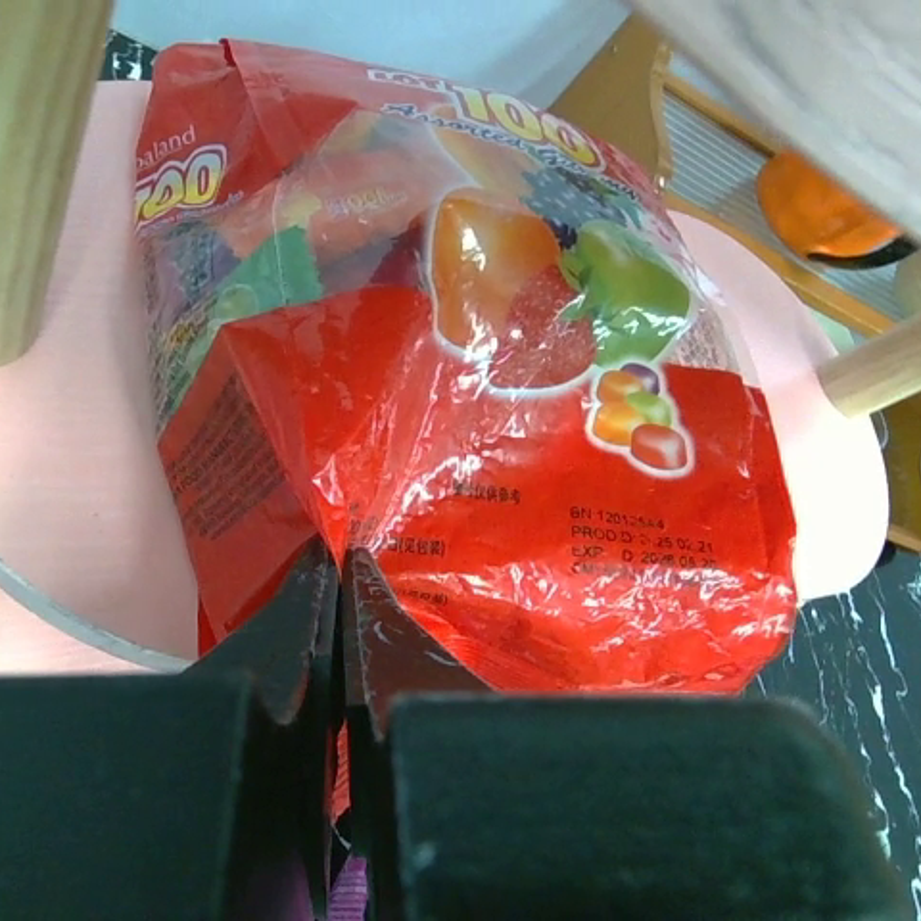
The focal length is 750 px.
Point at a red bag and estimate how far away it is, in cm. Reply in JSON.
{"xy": [442, 354], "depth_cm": 14.6}
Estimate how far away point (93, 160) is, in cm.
20.2
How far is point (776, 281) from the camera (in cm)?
36.0
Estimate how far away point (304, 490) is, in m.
0.13
